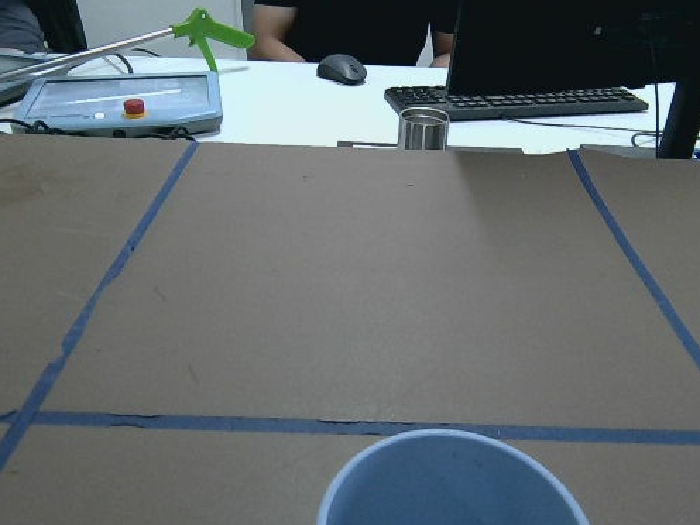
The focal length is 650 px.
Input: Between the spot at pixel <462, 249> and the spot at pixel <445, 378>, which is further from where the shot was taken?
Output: spot at pixel <462, 249>
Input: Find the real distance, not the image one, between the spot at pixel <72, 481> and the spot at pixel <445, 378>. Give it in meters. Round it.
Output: 0.21
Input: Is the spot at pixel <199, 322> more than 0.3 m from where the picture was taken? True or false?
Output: true
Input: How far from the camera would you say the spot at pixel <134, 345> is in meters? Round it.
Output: 0.41
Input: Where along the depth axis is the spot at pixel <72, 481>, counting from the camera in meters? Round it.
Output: 0.32
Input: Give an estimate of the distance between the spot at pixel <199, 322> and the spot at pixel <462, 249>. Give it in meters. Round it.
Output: 0.22
